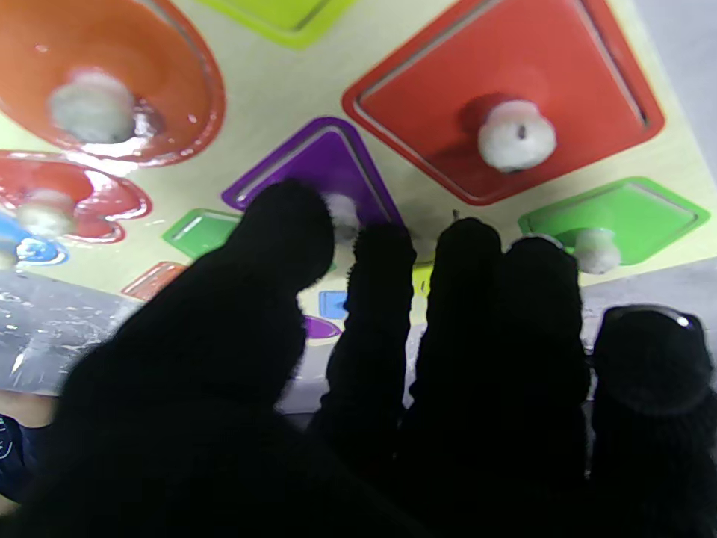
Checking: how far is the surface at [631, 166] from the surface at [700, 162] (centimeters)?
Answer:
approx. 1.6 cm
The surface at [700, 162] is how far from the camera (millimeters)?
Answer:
approx. 86 mm
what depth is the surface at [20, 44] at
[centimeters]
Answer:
approx. 8.3 cm
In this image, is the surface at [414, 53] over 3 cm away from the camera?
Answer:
yes
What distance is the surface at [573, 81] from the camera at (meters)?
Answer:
approx. 0.071 m
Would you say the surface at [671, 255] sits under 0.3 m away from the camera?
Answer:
yes
